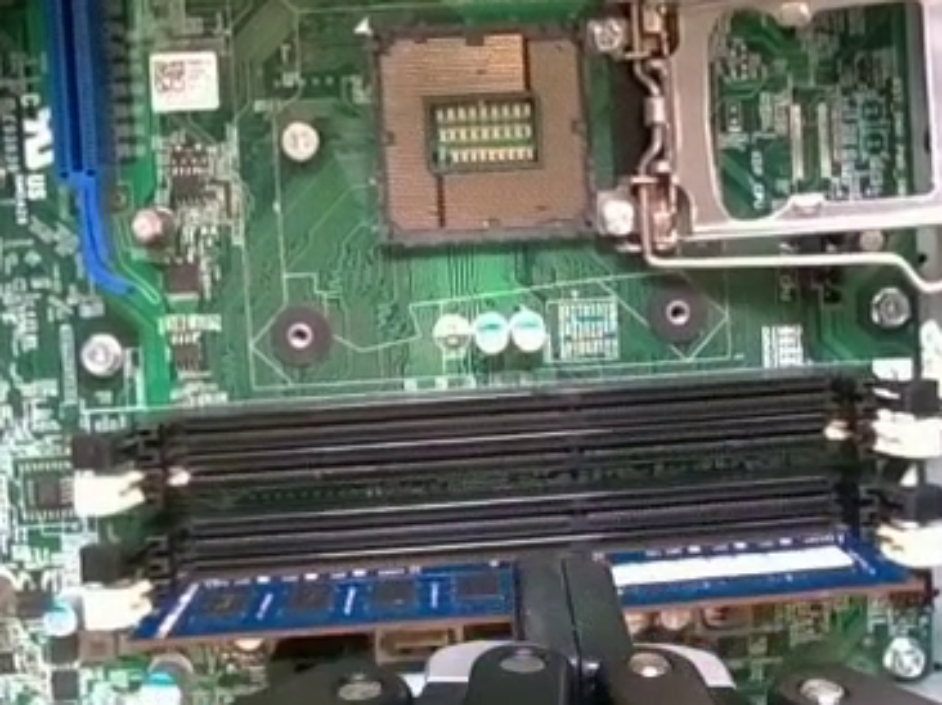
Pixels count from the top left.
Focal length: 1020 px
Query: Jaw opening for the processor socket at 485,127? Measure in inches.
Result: Approximately 1.6 in
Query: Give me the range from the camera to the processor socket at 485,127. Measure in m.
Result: Approximately 0.201 m
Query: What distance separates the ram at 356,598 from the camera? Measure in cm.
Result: Approximately 18.4 cm
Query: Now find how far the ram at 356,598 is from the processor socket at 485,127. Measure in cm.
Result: Approximately 9.2 cm
